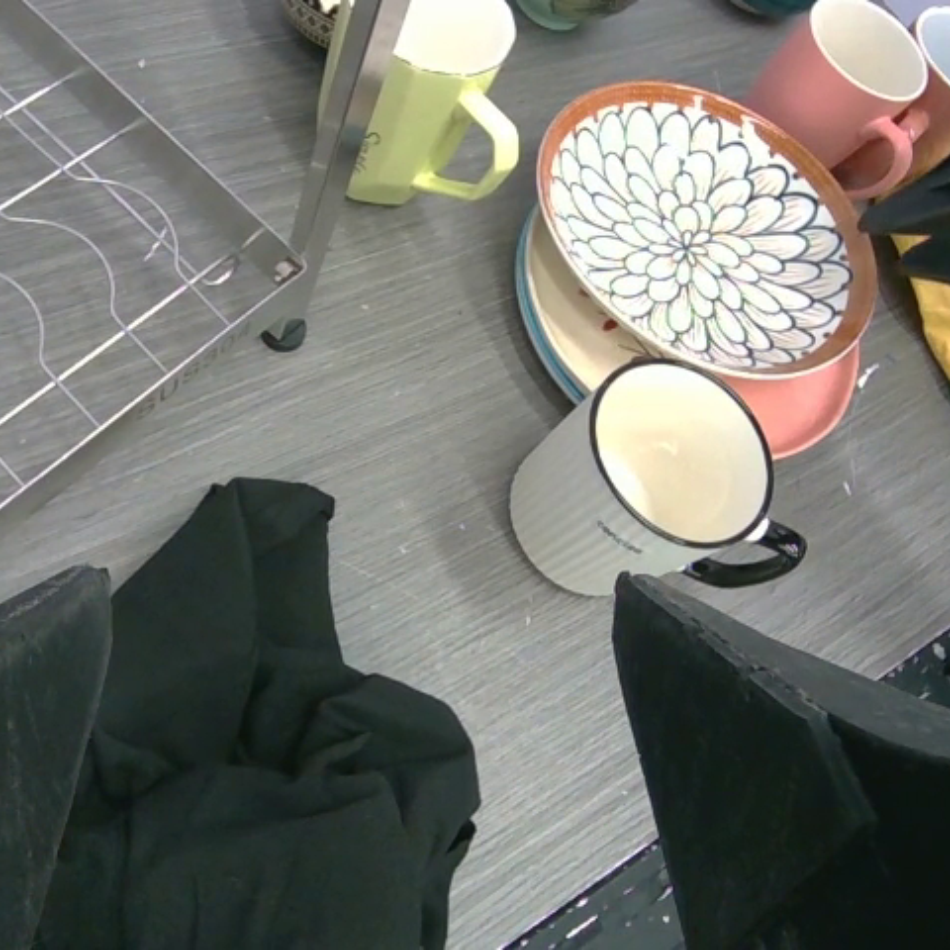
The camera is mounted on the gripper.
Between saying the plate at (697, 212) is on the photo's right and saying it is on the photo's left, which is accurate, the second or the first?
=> the first
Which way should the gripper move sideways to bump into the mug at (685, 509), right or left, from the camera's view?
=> right
